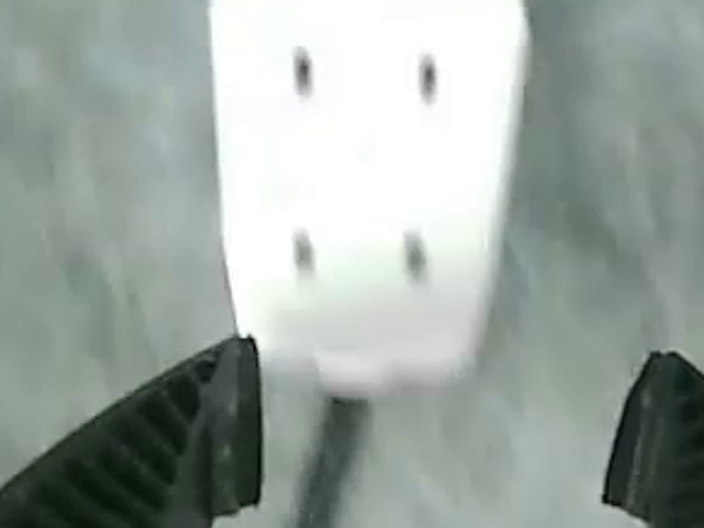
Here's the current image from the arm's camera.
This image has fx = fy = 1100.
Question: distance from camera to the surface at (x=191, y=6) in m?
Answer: 0.138

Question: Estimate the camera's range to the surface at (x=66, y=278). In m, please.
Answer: 0.152

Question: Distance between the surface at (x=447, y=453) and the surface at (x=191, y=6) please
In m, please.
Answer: 0.077

